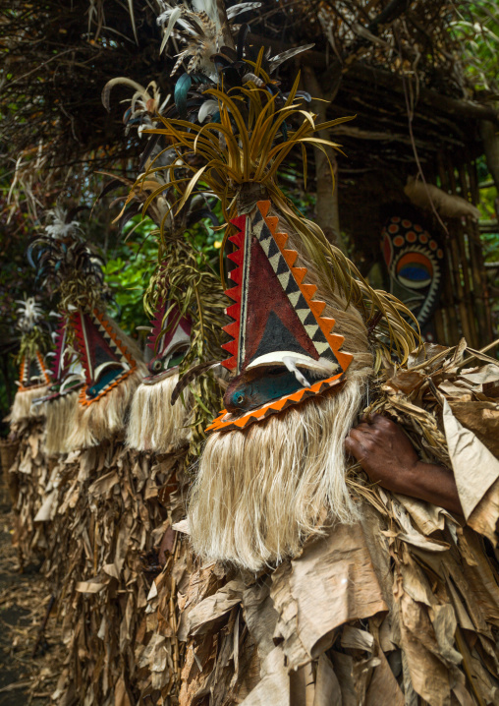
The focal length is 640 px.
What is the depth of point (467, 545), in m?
1.027
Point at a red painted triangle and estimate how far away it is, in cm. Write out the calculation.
Location: (272, 308)
Edges: (252, 239), (281, 349)
Size in pixels = √((281 − 252)² + (349 − 239)²) = 114 px
True size ≈ 21.5 cm
Depth = focal length × true size ÷ size in pixels = 640 × 21.5 ÷ 114 = 120.7 cm
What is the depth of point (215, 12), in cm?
122.7
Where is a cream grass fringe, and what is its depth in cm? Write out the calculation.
Location: (282, 463)
Edges: (229, 560), (359, 313)
Size in pixels = √((359 − 229)² + (560 − 313)²) = 279 px
True size ≈ 49.5 cm
Depth = focal length × true size ÷ size in pixels = 640 × 49.5 ÷ 279 = 113.5 cm
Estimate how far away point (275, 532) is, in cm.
110.0
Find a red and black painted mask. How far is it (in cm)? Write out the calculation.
Location: (273, 328)
Edges: (267, 201), (279, 411)
Size in pixels = √((279 − 267)² + (411 − 201)²) = 210 px
True size ≈ 39.4 cm
Depth = focal length × true size ÷ size in pixels = 640 × 39.4 ÷ 210 = 120.1 cm
